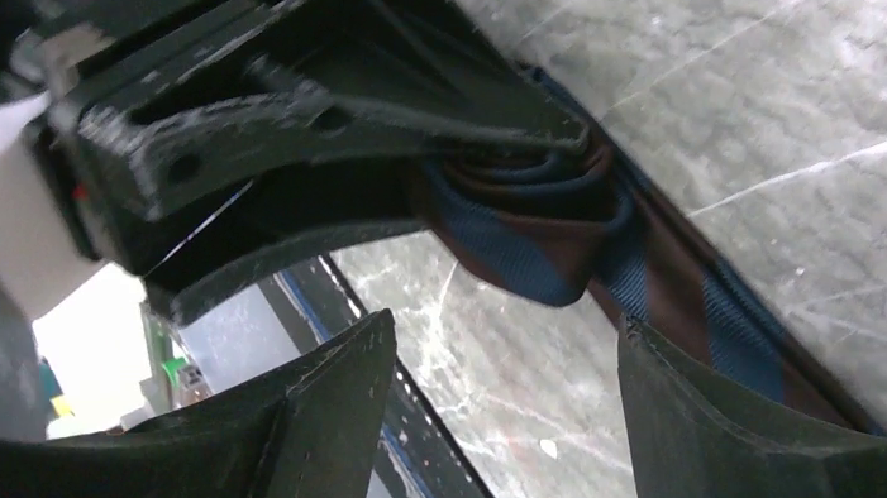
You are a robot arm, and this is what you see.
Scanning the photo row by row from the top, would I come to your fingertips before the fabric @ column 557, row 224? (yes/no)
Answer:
no
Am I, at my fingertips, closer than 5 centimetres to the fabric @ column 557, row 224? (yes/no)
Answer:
yes
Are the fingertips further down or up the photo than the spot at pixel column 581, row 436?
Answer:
up
